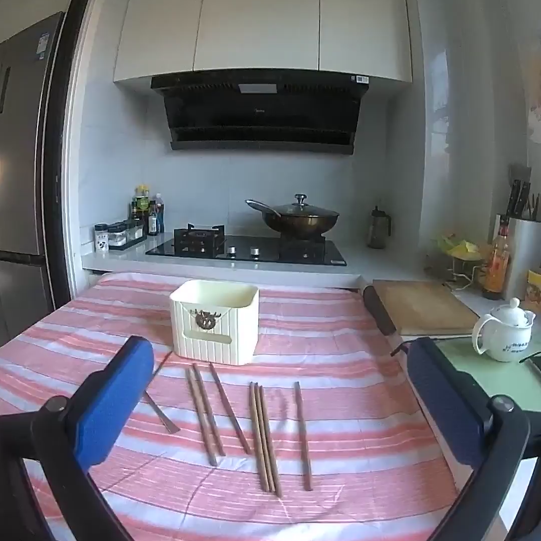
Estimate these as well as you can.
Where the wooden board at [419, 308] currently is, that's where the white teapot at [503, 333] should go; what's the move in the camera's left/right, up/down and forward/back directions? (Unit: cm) Left 4.9 cm / up 0.1 cm / forward 25.9 cm
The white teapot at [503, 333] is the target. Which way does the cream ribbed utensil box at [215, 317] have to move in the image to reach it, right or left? Right
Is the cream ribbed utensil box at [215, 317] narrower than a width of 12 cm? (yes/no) No
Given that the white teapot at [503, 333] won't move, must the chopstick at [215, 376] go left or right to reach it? Right
